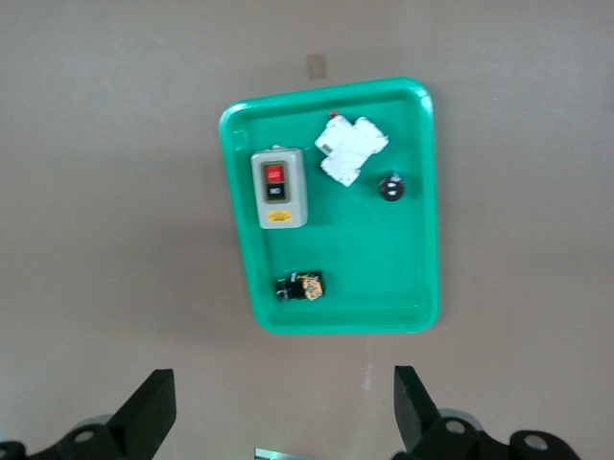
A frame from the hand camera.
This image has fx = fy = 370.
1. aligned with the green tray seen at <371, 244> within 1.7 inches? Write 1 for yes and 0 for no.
0
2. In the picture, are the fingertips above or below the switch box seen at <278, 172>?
The fingertips appear below the switch box seen at <278, 172> in the picture.
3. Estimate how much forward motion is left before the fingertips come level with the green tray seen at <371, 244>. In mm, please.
Close to 349 millimetres.
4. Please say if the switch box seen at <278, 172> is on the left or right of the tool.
The answer is left.
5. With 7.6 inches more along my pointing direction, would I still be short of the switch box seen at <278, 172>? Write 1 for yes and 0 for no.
1
